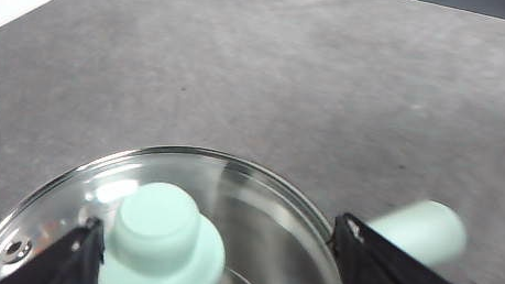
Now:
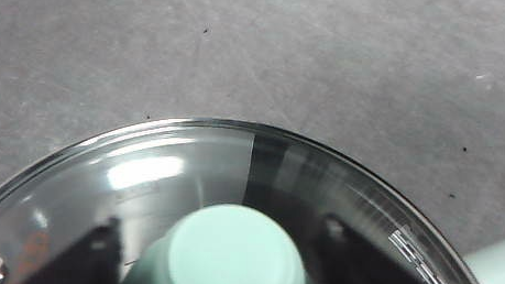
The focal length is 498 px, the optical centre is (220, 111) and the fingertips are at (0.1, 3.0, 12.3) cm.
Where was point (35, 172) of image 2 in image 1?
[46, 190]
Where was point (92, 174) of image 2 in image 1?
[85, 191]
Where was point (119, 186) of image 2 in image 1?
[105, 200]
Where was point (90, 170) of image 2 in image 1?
[84, 188]
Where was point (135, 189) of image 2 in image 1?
[117, 199]
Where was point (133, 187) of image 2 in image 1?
[115, 201]
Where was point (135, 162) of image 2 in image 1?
[115, 182]
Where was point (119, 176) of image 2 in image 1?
[104, 193]
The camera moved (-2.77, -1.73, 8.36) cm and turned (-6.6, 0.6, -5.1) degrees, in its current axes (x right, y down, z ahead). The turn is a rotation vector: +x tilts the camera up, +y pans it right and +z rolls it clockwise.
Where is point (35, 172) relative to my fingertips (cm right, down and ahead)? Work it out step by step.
Same point in image 1: (46, 190)
Lens distortion: small
Without the rotation = (46, 190) rotated by (6.6, -0.6, 5.1) degrees = (38, 116)
Parallax in y = 116 − 172 = -56 px
Pixels from centre = 116 − 111 = 5 px
Depth = (focal length × move down − pixels from centre × move ahead) ÷ parallax = (498 × (-1.73) − 5 × 8.36) ÷ (-56) = (-861.54 − 41.8) ÷ (-56) = -903.34 ÷ (-56) = 16.1 cm
Right of the camera = (x − centre x) × depth ÷ focal length = (35 − 220) × 16.1 ÷ 498 = -6.0 cm
Down from the camera = (y − centre y) × depth ÷ focal length = (172 − 111) × 16.1 ÷ 498 = 2.0 cm
From the fingertips = (right, down, depth) − fingertips = (-6.0, 2.0, 16.1) − (0.1, 3.0, 12.3) = (-6.1, -1.0, 3.8) cm
If I closed now, would that point be between the fingertips? no
